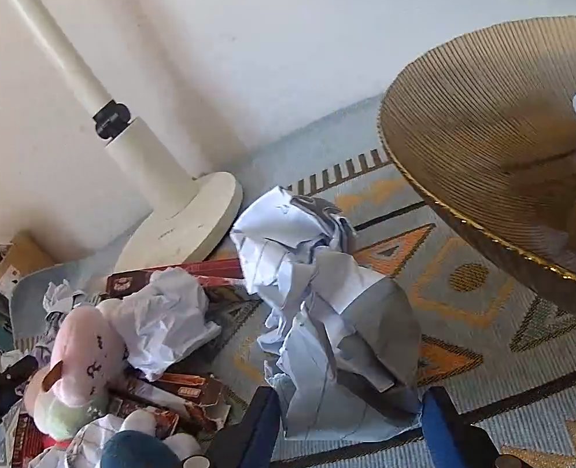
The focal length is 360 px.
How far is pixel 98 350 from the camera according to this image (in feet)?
0.514

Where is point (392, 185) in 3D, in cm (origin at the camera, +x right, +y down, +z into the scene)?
(6.8, -3.4, 23.1)

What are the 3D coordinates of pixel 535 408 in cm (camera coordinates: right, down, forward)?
(8.8, 6.0, 9.4)

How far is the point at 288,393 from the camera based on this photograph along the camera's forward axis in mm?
108

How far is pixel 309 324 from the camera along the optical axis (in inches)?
4.21

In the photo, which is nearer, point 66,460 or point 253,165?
point 66,460

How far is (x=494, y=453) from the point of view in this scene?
6.3 cm

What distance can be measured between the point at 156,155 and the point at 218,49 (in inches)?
4.78

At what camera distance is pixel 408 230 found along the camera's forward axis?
193 mm

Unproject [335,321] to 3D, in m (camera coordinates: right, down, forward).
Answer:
(0.015, 0.027, 0.107)

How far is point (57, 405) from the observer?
0.171 metres

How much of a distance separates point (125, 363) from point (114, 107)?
234 millimetres

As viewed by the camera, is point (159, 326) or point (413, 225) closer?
point (159, 326)

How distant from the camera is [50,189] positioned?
16.31 inches

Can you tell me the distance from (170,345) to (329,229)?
0.100 metres

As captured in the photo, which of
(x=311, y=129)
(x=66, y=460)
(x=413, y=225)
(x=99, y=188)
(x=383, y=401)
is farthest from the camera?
(x=99, y=188)

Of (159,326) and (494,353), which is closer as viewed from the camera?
(494,353)

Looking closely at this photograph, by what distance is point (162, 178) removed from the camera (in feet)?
1.077

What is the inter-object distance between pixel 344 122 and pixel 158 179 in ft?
0.605

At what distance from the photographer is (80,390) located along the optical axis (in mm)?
147

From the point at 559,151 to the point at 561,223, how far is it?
6.8 cm

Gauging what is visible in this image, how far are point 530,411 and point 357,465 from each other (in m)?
0.070

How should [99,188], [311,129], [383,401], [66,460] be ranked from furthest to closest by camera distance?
[99,188], [311,129], [66,460], [383,401]
